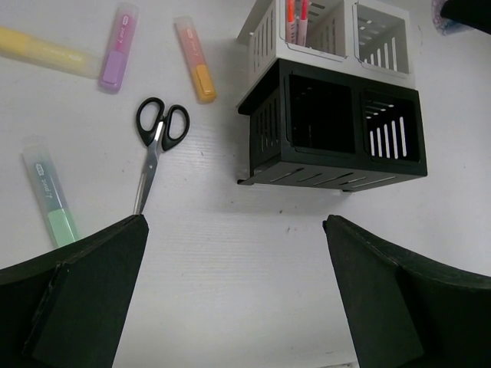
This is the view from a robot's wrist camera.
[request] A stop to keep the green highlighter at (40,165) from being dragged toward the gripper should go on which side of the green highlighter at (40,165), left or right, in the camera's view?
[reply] Right
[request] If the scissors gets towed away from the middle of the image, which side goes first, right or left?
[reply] Left
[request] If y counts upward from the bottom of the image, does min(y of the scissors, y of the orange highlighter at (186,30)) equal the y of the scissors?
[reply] Yes
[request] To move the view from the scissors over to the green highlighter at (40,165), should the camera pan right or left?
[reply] Left
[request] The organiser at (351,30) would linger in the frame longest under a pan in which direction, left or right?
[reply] Right
